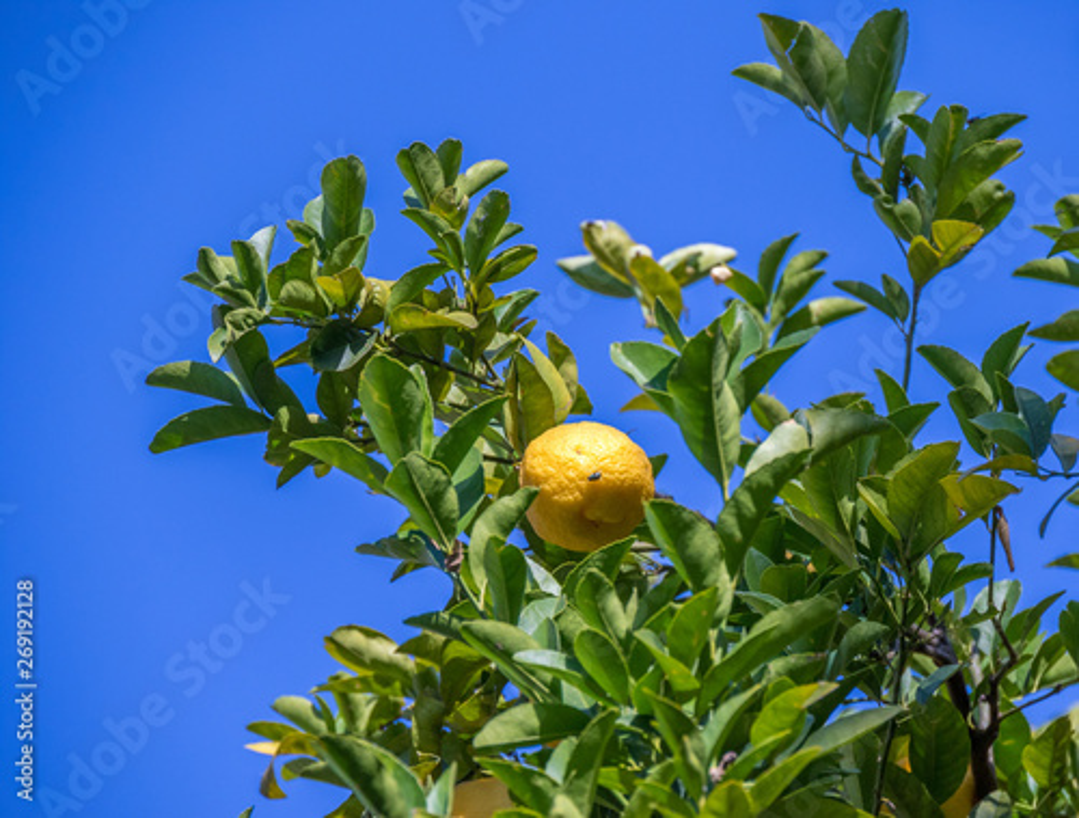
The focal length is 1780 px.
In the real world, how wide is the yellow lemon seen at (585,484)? 0.076 metres
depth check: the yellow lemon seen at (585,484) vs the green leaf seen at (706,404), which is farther the yellow lemon
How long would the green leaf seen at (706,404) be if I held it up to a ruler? 0.081 metres
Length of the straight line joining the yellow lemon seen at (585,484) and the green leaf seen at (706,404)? 0.157 metres
